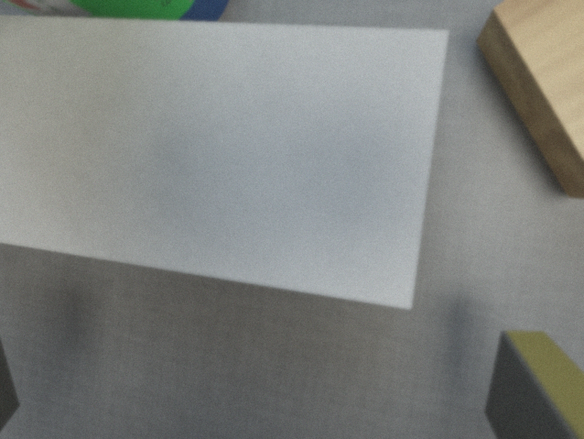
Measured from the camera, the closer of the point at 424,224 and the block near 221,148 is the block near 221,148.
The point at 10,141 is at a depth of 100 mm.
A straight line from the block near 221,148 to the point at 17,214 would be 49 mm long.
